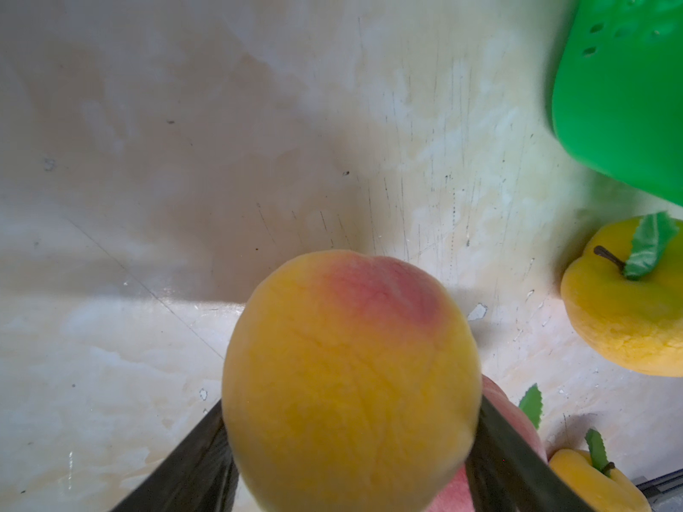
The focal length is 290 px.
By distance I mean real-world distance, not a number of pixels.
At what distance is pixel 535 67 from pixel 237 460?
0.169 meters

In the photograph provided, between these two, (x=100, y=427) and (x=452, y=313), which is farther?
(x=100, y=427)

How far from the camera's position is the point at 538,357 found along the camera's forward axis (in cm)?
20.9

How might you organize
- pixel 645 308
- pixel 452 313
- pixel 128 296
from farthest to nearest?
pixel 645 308 > pixel 128 296 > pixel 452 313

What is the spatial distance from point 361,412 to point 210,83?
0.097 m

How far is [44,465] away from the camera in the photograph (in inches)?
4.84

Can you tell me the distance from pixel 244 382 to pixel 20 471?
0.424ft

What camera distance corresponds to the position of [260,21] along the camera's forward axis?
8.5 cm

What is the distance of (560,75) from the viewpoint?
11.6 centimetres

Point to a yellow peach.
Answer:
(347, 376)

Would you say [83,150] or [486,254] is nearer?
[83,150]

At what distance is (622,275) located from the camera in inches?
5.71

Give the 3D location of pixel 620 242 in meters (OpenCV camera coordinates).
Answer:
(0.150, -0.007, 0.150)

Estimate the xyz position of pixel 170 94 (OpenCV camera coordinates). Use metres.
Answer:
(-0.051, -0.046, 0.086)

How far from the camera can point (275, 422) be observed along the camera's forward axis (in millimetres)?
66

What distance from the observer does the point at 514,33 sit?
0.109m

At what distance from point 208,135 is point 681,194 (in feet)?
0.539

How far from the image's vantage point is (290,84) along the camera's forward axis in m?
0.094
